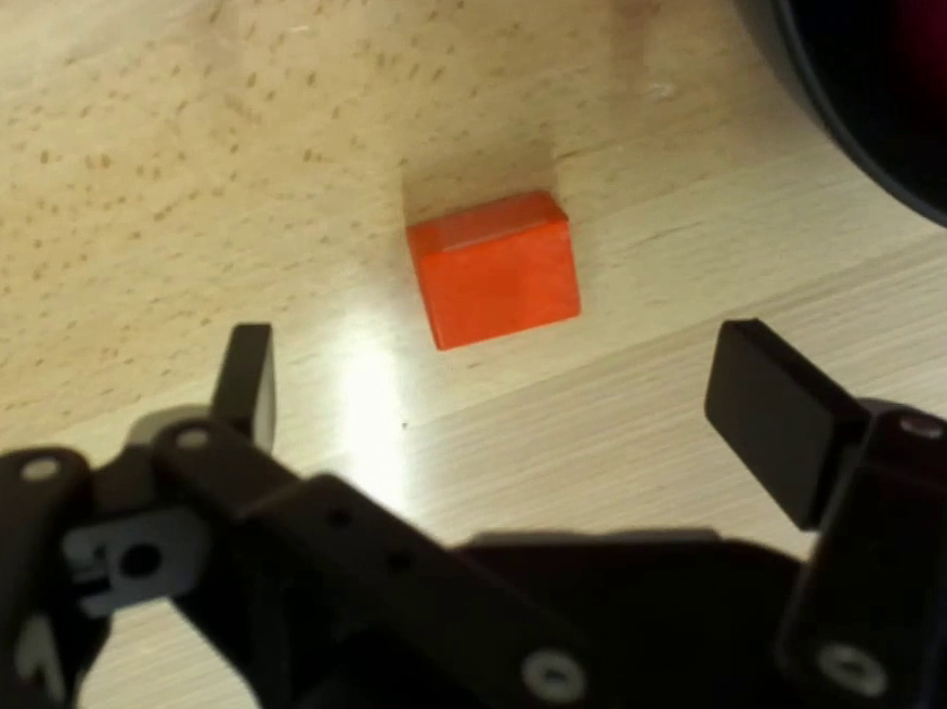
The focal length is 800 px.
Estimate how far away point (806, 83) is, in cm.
12.4
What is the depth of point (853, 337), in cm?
23.1
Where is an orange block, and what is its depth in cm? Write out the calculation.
Position in the image: (493, 252)
Edges: (421, 288), (571, 250)
Span in the image = sqrt((571 - 421)**2 + (288 - 250)**2) = 155 px
Actual span ~ 3.6 cm
Depth = focal length * actual span / span in the image = 800 * 3.6 / 155 = 18.6 cm
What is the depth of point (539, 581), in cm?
8.3
